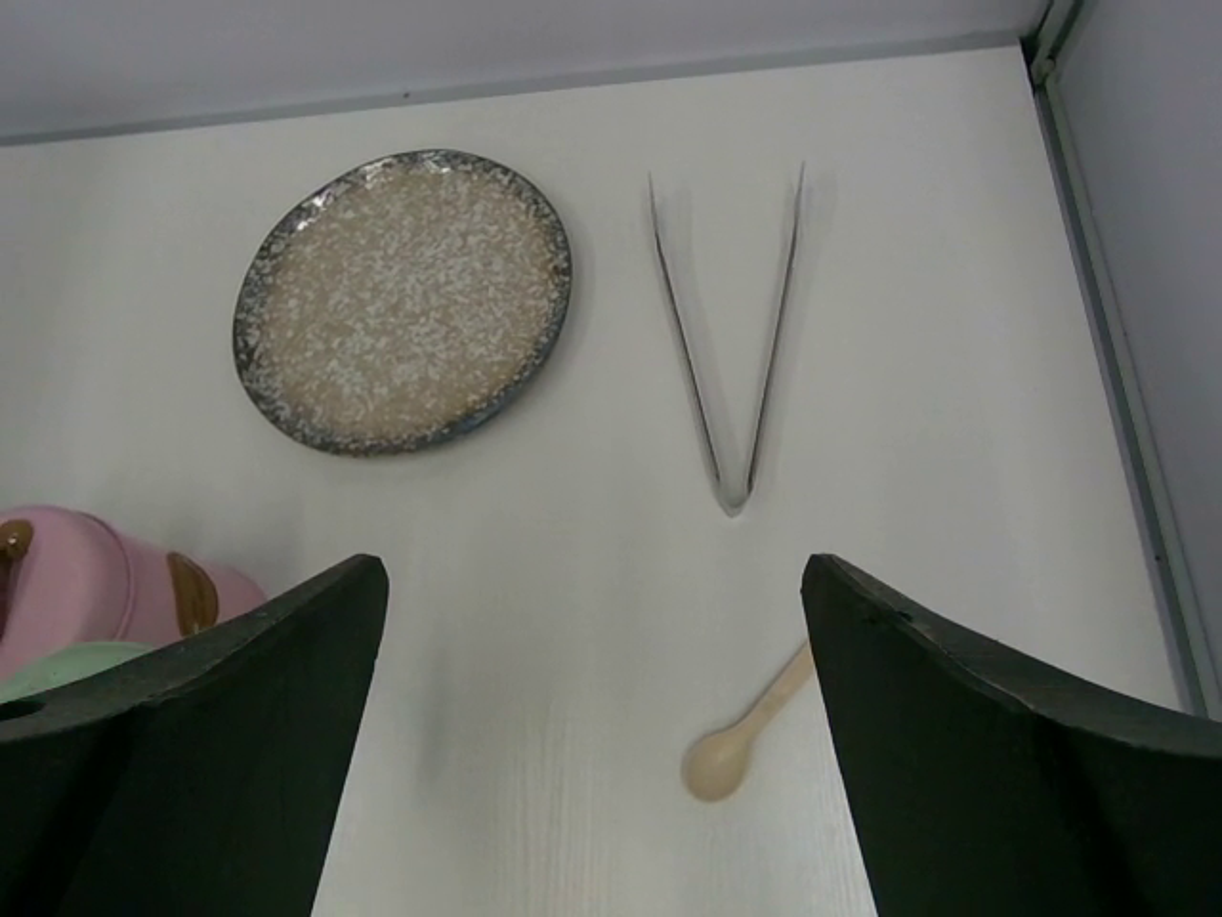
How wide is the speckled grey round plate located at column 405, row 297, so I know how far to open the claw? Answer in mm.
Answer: 274 mm
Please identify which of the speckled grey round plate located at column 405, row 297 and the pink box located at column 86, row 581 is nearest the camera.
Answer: The pink box
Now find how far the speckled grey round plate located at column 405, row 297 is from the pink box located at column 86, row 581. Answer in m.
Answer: 0.311 m
